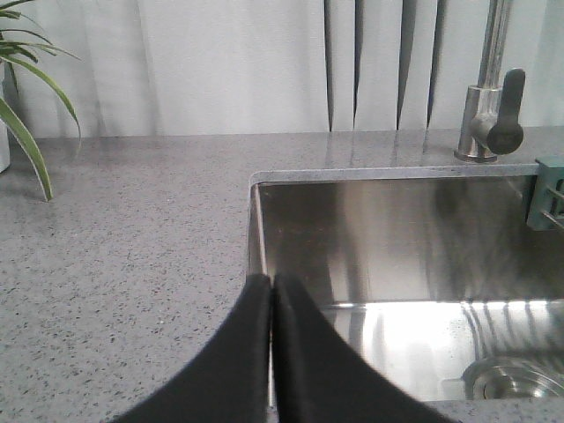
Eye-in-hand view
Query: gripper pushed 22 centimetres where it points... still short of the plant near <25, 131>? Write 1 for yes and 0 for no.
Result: 1
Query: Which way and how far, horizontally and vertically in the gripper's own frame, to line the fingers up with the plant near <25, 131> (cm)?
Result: left by 25.0 centimetres, down by 3.5 centimetres
